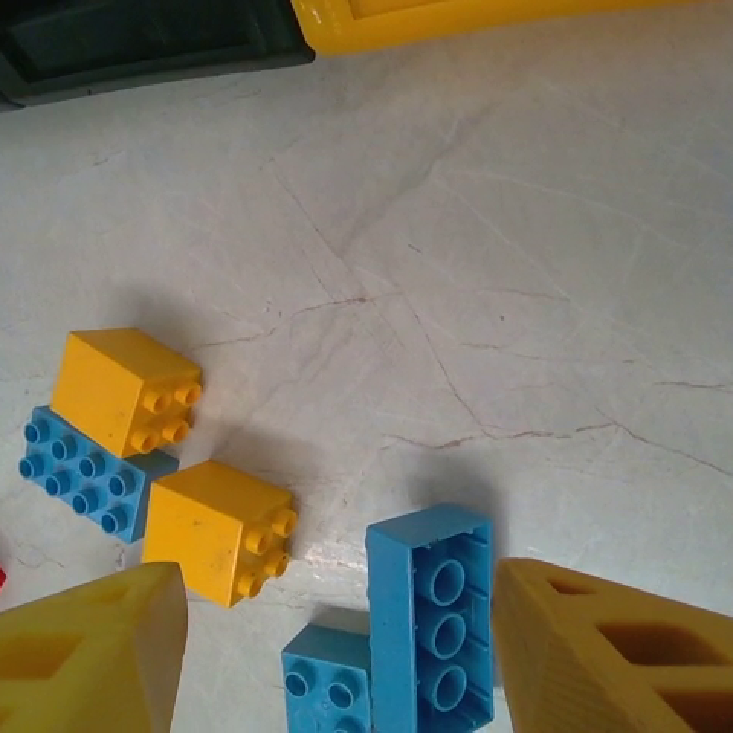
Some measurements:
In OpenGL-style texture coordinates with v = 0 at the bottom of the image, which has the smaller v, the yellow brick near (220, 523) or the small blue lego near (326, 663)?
The small blue lego.
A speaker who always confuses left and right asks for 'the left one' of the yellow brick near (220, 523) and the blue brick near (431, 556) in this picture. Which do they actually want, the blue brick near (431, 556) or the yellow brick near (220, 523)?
The blue brick.
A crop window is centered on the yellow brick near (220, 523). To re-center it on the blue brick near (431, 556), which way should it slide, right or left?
Right.
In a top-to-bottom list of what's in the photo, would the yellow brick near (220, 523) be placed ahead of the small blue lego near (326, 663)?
Yes.
